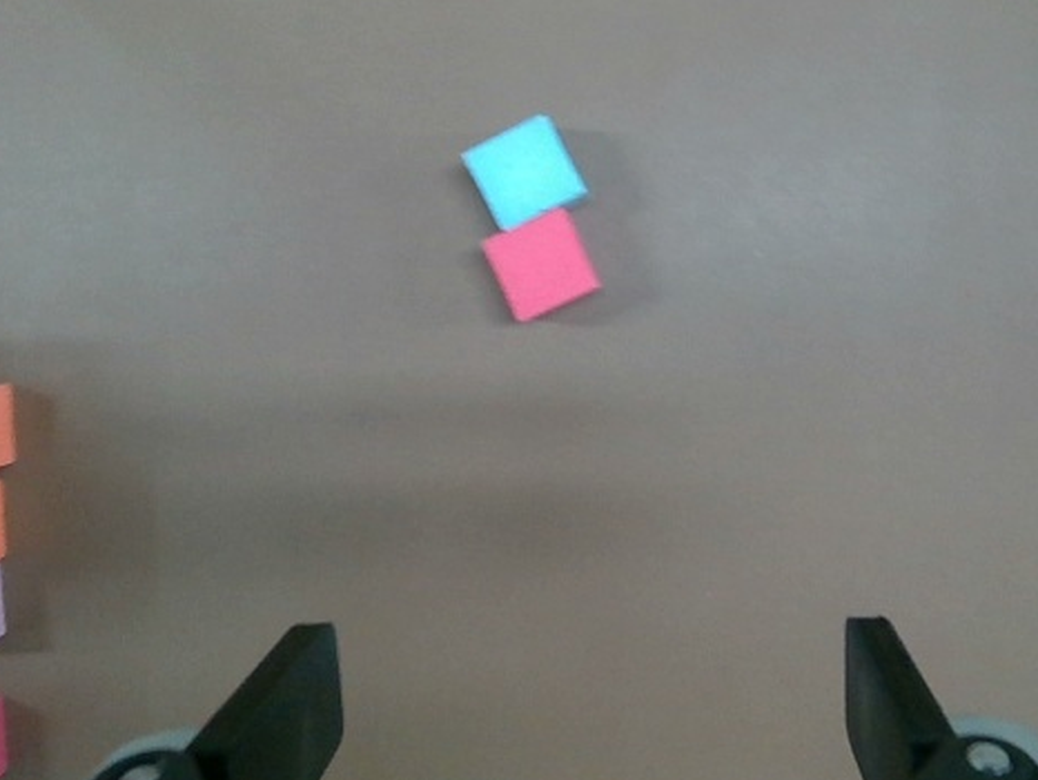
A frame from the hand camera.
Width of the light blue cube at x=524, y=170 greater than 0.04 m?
Yes
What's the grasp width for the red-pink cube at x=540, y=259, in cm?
6.0 cm
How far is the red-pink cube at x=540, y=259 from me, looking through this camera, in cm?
57.8 cm
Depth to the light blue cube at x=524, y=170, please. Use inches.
22.6 in
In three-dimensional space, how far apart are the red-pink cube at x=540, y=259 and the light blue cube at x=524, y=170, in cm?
6.0 cm
